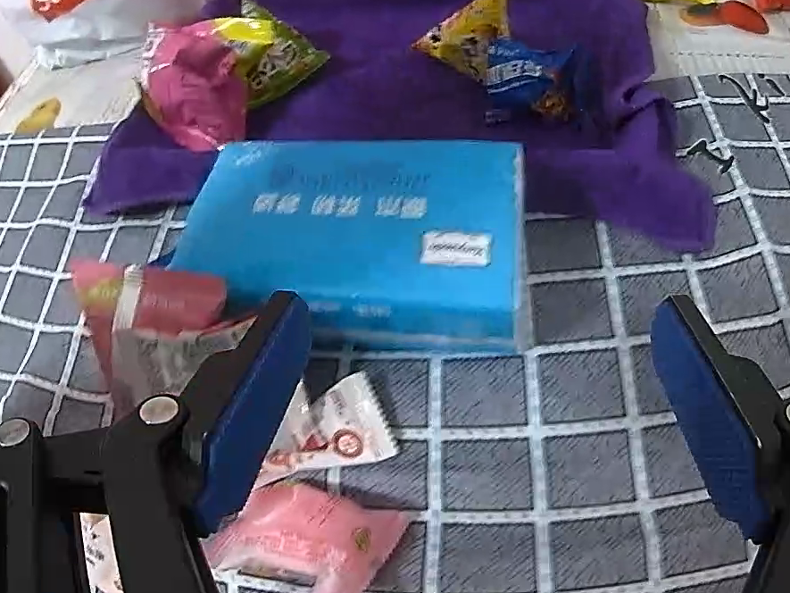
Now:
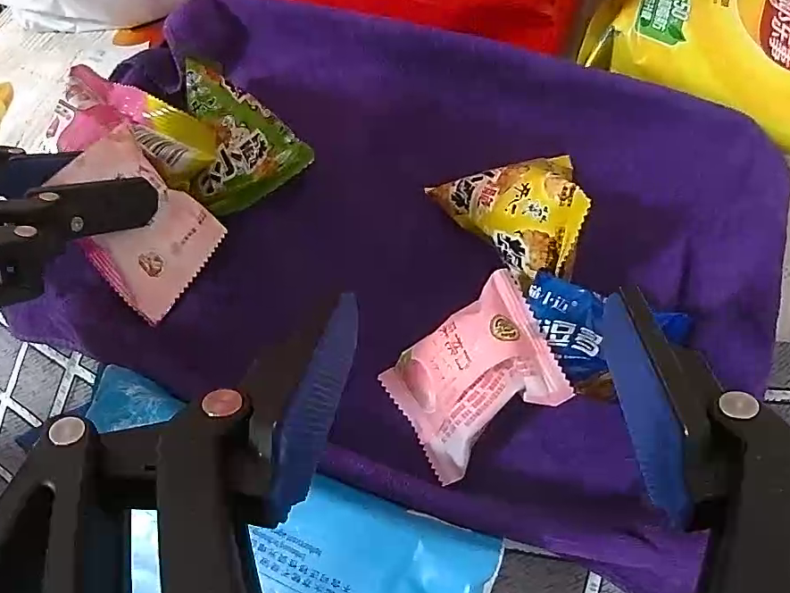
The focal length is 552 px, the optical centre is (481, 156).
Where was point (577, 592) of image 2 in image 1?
[592, 238]
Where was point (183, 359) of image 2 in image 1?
hidden
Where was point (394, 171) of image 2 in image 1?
[386, 53]
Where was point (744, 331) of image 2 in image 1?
[628, 53]
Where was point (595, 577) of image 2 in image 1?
[601, 224]
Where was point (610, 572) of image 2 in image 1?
[601, 190]
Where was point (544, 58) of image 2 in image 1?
out of view
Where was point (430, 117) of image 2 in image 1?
[401, 24]
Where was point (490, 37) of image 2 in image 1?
out of view
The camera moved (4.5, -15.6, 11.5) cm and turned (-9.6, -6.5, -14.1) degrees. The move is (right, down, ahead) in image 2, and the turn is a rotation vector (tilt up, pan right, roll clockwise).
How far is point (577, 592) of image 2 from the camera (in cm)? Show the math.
Same point in image 1: (592, 238)
Lens distortion: too large to triangulate
Depth by eye ≈ 16.0 cm
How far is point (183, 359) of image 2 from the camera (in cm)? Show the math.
Same point in image 1: hidden, so can't triangulate
Depth by eye ≈ 19.4 cm
